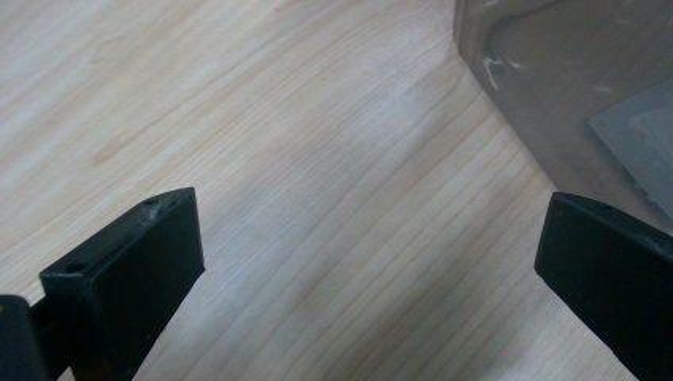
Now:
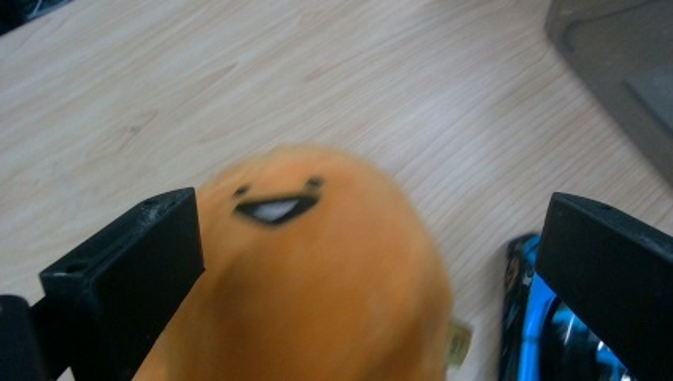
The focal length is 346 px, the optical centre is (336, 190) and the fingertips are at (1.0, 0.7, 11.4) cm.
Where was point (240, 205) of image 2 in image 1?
out of view
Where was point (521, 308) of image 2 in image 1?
out of view
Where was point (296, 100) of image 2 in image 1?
[78, 202]
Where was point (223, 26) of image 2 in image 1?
out of view
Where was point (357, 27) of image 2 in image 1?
[177, 58]
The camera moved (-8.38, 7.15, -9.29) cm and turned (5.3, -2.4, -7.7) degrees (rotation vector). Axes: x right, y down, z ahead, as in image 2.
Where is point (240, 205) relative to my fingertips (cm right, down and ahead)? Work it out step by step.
In image 1: out of view, so can't triangulate
Depth by eye ≈ 11.9 cm
Right of the camera = (x - centre x) · depth / focal length = (240 - 336) · 11.9 / 346 = -3.3 cm
Down from the camera = (y - centre y) · depth / focal length = (205 - 190) · 11.9 / 346 = 0.5 cm
From the fingertips = (right, down, depth) - fingertips = (-3.3, 0.5, 11.9) - (1.0, 0.7, 11.4) = (-4.3, -0.2, 0.5) cm
Between the fingers? maybe
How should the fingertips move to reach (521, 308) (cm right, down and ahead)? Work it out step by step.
In image 1: out of view, so can't triangulate
Depth by eye ≈ 16.0 cm
Right of the camera = (x - centre x) · depth / focal length = (521 - 336) · 16.0 / 346 = 8.6 cm
Down from the camera = (y - centre y) · depth / focal length = (308 - 190) · 16.0 / 346 = 5.5 cm
From the fingertips = (right, down, depth) - fingertips = (8.6, 5.5, 16.0) - (1.0, 0.7, 11.4) = (7.6, 4.8, 4.6) cm
Between the fingers? no
